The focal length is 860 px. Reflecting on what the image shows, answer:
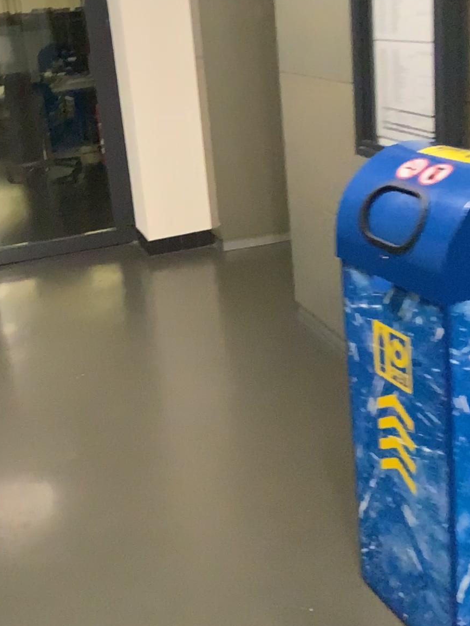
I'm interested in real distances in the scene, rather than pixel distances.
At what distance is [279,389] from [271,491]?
2.10ft

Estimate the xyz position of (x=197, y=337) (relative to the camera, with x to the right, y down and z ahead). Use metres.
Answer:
(-0.16, 0.10, 3.68)

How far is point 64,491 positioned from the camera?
8.76 ft

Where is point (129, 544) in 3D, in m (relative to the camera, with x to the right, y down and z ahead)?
(-0.29, 0.63, 2.41)

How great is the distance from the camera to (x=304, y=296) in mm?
3995

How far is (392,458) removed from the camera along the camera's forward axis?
6.24 feet

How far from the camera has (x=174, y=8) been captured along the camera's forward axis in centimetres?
447

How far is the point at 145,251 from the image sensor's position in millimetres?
4885

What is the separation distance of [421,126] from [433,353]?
111 centimetres

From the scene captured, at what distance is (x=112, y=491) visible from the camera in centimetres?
265

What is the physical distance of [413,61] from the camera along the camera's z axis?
255cm

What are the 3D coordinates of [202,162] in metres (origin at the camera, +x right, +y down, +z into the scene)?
(-0.18, -0.83, 4.69)

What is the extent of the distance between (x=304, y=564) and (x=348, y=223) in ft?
3.03

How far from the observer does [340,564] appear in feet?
7.48

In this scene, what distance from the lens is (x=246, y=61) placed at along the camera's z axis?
443cm
